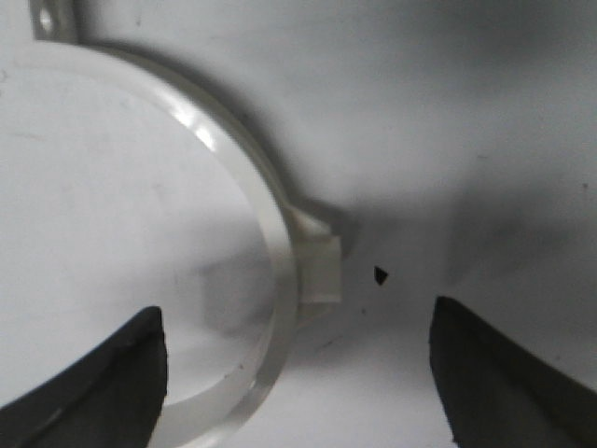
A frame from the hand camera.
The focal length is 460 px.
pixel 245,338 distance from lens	149 mm
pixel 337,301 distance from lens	129 mm
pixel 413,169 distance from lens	132 mm
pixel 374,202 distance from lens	135 mm
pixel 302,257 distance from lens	127 mm
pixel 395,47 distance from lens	123 mm
